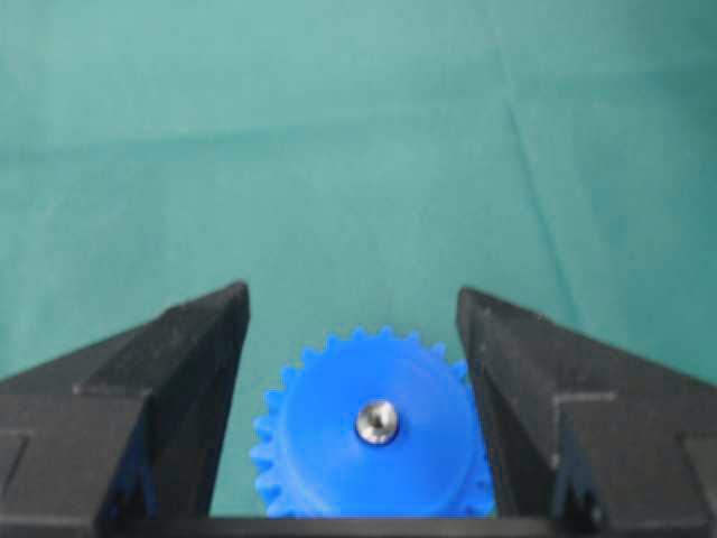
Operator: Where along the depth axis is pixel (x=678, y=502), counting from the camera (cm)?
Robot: 7.9 cm, roughly.
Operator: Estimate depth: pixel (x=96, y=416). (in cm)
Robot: The camera is 8.8 cm from pixel (x=96, y=416).
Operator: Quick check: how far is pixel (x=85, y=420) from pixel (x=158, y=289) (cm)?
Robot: I get 21.1 cm.
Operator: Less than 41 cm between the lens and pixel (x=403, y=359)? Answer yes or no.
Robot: yes
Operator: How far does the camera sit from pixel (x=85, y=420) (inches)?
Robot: I'd say 3.4 in.
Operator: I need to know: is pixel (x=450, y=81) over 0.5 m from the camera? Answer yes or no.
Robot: no
